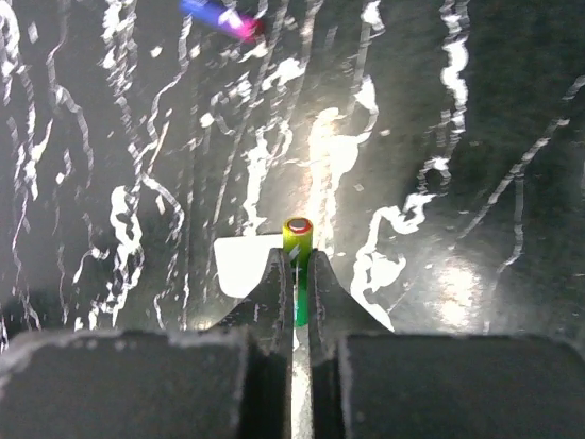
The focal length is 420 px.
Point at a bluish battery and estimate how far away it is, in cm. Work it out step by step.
Position in the image: (220, 16)
Endpoints: (181, 0), (260, 34)
Apparent span = √((260 − 181)² + (34 − 0)²) = 86 px
True span ≈ 4.3 cm
Distance = focal length × true span ÷ apparent span = 420 × 4.3 ÷ 86 = 21.0 cm
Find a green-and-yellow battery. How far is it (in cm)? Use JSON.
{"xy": [299, 232], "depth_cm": 13.6}
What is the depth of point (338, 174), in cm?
20.5
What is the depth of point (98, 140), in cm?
26.6
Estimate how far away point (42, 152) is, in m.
0.29
